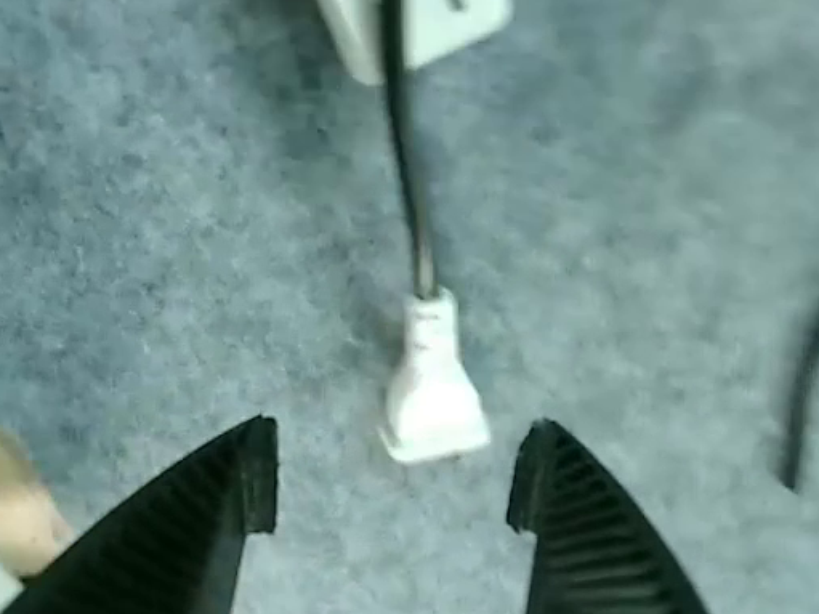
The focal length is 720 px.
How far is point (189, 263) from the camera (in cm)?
15.8
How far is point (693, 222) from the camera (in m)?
0.157
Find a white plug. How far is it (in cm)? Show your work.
Pixel: (433, 403)
Opposite edges: (405, 320), (441, 458)
Span in the image = sqrt((441 - 405)^2 + (458 - 320)^2) = 143 px
Real span ≈ 3.3 cm
Distance = focal length * real span / span in the image = 720 * 3.3 / 143 = 16.6 cm
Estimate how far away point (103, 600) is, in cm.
8.5
